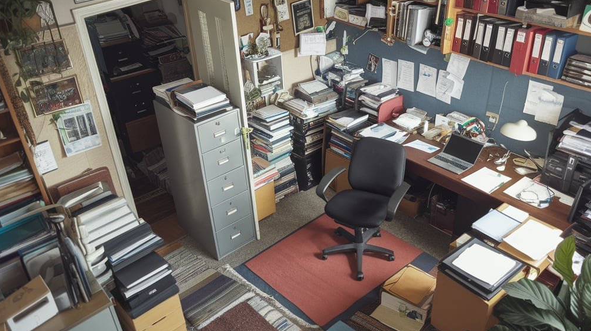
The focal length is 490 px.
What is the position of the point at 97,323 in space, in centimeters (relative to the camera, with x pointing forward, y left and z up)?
(269, 105, -84)

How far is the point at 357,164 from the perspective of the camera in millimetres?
3767

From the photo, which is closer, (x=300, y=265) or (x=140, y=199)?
(x=300, y=265)

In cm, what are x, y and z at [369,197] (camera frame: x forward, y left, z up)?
(375, -58, -25)

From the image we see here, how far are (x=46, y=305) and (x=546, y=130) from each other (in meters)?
3.40

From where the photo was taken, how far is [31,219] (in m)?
3.04

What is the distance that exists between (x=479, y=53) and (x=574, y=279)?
5.82ft

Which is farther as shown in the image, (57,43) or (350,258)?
(350,258)

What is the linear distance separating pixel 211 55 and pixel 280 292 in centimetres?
182

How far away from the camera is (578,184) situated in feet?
10.5

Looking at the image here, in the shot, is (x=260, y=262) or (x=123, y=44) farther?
(x=123, y=44)

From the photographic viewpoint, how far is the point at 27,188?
10.4 ft

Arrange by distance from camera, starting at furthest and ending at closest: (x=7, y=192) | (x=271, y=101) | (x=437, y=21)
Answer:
(x=271, y=101), (x=437, y=21), (x=7, y=192)

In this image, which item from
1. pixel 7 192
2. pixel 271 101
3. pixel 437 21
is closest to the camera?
pixel 7 192

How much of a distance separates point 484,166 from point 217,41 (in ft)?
7.24

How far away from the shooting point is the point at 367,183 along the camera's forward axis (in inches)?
149

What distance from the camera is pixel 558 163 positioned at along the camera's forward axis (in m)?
3.25

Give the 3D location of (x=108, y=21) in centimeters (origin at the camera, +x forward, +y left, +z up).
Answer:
(496, 185, 143)

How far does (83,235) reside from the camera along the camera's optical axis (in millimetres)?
3018

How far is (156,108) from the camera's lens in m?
3.79

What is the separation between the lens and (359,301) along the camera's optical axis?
3.52 m

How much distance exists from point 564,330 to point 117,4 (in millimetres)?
3238

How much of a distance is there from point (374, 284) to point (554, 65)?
6.53 ft
